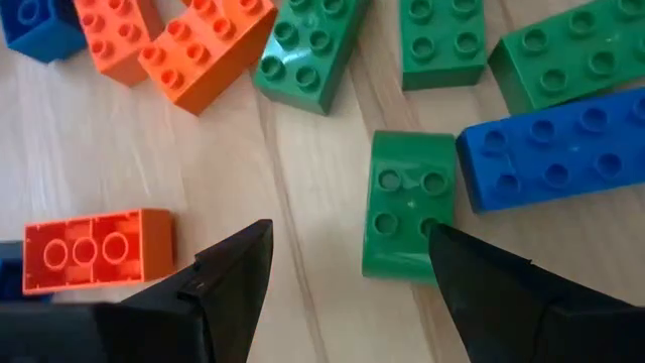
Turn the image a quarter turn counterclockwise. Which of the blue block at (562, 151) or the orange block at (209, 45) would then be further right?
The blue block

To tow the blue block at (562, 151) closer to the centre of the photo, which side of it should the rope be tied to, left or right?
Left

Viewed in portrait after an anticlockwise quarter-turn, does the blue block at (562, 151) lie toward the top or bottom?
Top

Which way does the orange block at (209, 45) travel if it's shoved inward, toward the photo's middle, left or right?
Right

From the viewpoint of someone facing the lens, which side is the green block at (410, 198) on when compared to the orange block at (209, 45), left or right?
Left

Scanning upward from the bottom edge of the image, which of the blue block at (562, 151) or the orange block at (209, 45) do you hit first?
The blue block

